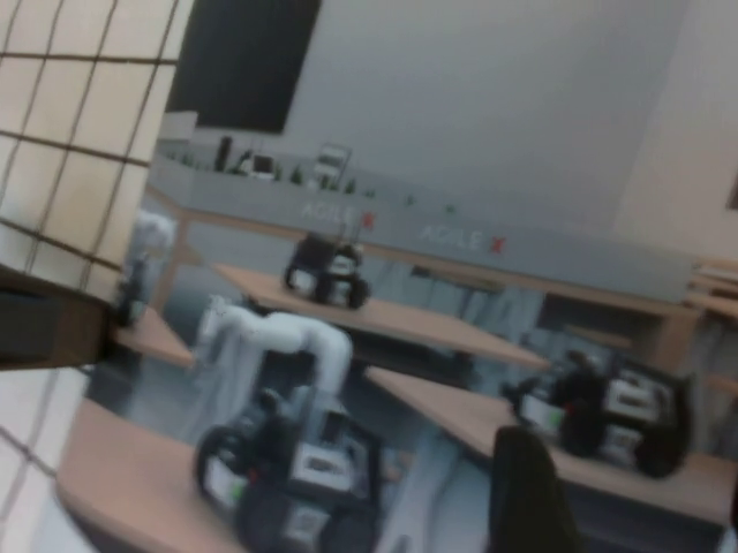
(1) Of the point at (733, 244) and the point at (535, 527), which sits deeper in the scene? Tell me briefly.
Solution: Probably the point at (733, 244).
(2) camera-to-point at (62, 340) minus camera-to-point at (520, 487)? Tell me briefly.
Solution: Roughly 0.143 m farther from the camera.
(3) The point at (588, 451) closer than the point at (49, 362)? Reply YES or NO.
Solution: YES
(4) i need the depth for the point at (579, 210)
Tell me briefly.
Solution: About 0.180 m from the camera.
